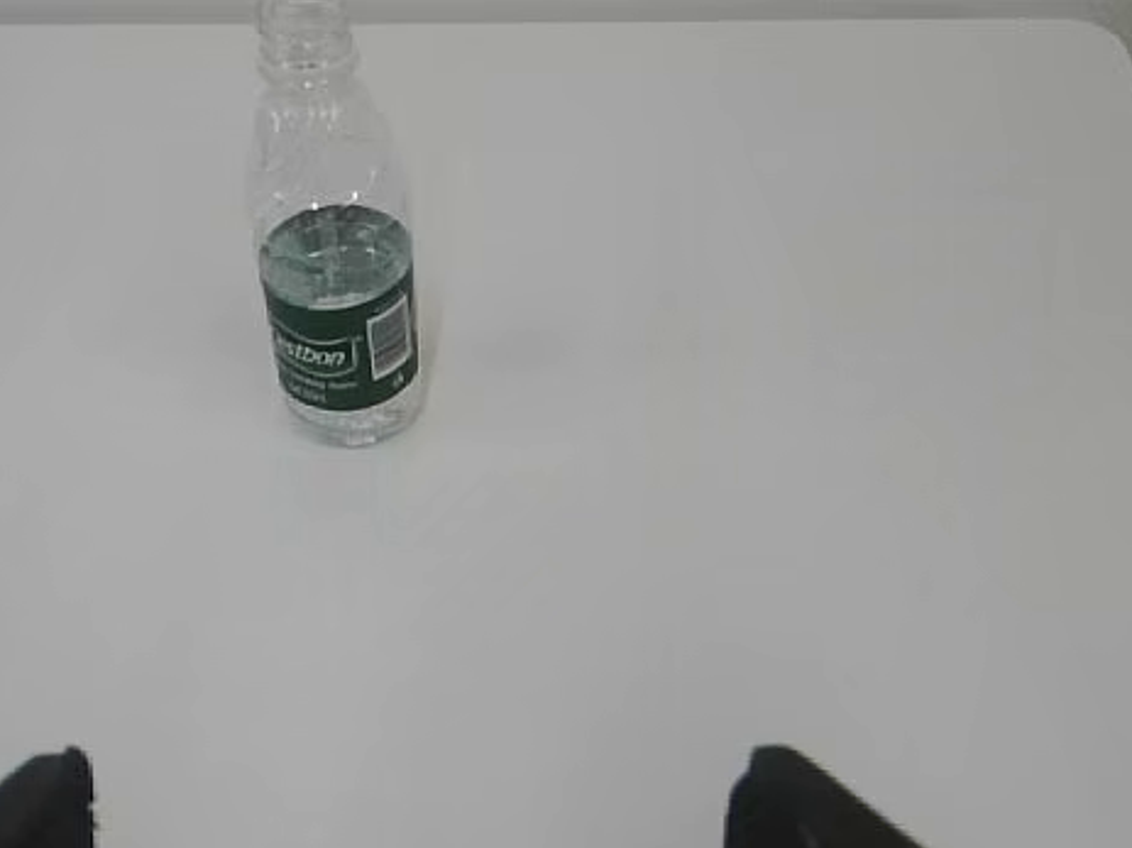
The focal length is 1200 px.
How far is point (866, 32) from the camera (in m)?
0.67
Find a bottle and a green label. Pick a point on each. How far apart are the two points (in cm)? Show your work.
Bottle: at (326, 179), depth ≈ 40.6 cm
Green label: at (343, 360), depth ≈ 45.2 cm
Difference across the image ≈ 5.4 cm
Depth difference = 45.2 - 40.6 = 4.6 cm
Total distance = √(difference across the image² + depth difference²) = √(5.4² + 4.6²) = 7.1 cm
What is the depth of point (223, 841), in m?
0.39
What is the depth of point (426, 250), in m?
0.57
